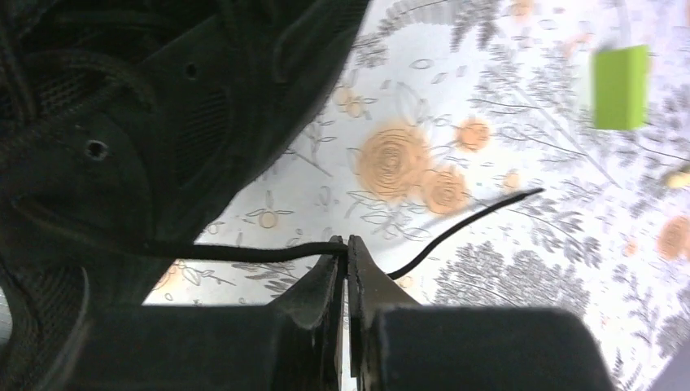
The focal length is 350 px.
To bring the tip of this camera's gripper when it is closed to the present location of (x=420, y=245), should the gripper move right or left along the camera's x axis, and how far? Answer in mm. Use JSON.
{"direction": "right", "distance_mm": 47}

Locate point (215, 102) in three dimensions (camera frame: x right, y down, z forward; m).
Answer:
(-0.038, -0.028, 0.100)

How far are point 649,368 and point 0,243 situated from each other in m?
0.48

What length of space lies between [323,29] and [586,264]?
27.4 centimetres

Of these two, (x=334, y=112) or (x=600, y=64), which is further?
(x=600, y=64)

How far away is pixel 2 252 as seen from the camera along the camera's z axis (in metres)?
0.08

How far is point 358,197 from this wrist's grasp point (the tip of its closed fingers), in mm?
58

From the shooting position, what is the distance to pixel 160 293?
182 millimetres

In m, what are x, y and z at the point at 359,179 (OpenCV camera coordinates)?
(0.006, -0.011, 0.201)

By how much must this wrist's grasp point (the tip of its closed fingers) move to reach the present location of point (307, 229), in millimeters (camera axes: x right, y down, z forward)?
(-22, -2, 49)

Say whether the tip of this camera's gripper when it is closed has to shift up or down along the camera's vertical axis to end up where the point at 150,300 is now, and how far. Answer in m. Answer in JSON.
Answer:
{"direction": "down", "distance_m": 0.034}

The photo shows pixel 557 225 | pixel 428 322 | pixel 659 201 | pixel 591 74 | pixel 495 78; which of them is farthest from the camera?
pixel 659 201

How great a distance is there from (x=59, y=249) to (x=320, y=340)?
0.244 ft

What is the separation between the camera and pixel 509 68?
8.44 inches

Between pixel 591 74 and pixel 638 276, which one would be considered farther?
pixel 638 276

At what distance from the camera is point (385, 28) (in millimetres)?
185

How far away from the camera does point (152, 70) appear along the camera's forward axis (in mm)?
85

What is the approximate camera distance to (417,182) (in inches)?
8.38

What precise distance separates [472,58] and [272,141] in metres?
0.14

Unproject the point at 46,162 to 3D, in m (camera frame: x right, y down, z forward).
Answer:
(-0.066, -0.008, 0.077)

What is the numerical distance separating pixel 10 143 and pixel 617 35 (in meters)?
0.31

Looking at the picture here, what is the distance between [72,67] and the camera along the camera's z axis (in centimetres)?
7.6

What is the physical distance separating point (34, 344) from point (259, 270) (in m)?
0.11

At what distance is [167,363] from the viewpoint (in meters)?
0.03

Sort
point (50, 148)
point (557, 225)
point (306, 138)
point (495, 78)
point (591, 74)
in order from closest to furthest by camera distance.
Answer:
point (50, 148), point (306, 138), point (495, 78), point (591, 74), point (557, 225)

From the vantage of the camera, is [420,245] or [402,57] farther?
[420,245]

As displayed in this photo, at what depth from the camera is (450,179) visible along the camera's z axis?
22.0 centimetres
